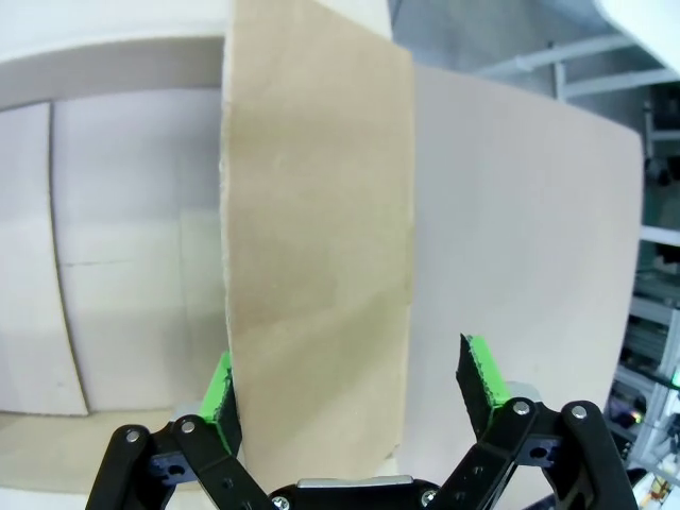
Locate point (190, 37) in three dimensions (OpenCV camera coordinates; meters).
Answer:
(-0.073, -0.110, 0.155)

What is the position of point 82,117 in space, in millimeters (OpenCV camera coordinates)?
(-184, -105, 218)

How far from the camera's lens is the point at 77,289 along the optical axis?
23.8 centimetres

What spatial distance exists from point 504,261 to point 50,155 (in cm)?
40.7

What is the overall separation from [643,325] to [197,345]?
194.6cm

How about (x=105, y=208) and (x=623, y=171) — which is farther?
(x=623, y=171)

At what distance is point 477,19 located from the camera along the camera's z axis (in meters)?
1.19

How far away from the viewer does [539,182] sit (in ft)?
1.19

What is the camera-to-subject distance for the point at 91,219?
0.770ft

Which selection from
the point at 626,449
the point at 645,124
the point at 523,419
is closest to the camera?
the point at 523,419

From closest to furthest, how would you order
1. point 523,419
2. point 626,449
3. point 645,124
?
point 523,419
point 626,449
point 645,124

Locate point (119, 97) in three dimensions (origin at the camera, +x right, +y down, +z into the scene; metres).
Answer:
(-0.157, -0.118, 0.225)

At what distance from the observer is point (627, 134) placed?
40.8 centimetres

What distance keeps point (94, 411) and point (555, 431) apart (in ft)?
1.04

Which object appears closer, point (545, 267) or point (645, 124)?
point (545, 267)

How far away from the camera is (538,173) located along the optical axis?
0.36m

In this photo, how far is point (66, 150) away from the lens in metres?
0.22

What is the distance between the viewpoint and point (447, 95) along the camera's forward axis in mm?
312

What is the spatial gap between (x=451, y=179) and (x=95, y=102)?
0.968 feet

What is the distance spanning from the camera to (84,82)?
186 mm

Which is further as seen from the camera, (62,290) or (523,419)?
(62,290)

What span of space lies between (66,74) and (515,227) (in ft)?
1.30
